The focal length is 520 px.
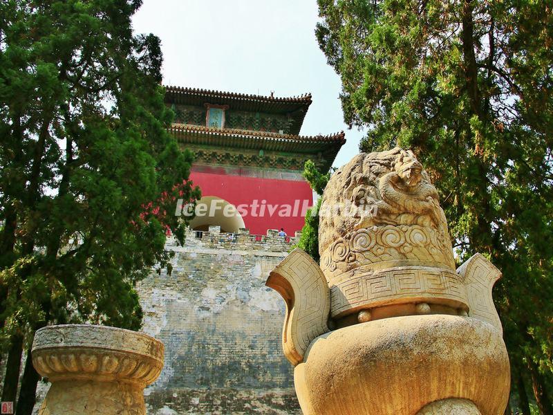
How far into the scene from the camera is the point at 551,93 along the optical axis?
643 cm

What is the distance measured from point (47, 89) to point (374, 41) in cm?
440

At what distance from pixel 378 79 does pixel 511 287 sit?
341cm

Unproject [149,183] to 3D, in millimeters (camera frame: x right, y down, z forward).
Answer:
(-1694, -318, 6926)

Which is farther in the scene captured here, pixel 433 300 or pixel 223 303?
pixel 223 303

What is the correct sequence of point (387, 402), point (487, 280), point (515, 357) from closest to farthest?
point (387, 402), point (487, 280), point (515, 357)

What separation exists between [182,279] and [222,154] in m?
5.05

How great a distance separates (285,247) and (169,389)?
451 centimetres

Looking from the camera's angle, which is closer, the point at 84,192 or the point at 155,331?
the point at 84,192

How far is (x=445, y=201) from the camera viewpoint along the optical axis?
7082 mm

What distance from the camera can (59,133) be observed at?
6.95 metres

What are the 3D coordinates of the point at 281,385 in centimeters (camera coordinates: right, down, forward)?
(11, 371, 1080)

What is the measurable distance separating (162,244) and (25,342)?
2130mm

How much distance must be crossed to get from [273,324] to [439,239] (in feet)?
30.1

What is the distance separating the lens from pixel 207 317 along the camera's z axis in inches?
460

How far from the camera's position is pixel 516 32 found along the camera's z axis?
6.43m

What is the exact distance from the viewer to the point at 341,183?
10.8ft

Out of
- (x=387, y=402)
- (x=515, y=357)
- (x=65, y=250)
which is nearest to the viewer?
(x=387, y=402)

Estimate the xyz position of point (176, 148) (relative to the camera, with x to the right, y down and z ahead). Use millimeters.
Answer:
(-1659, -982, 8617)

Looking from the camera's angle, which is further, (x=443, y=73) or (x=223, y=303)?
(x=223, y=303)

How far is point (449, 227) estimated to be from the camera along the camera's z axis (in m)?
6.98

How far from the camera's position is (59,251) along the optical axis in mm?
6809

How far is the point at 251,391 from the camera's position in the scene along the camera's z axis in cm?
1058
